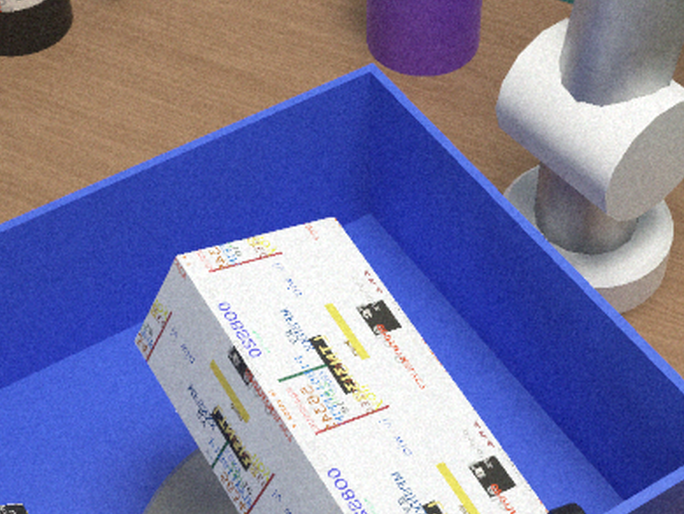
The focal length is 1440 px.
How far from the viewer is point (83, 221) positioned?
0.753 m

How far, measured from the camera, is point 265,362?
2.008ft

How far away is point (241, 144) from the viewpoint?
0.781 metres

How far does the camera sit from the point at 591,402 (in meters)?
0.737

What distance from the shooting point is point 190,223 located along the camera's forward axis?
80.1 centimetres

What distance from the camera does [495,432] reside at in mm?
782
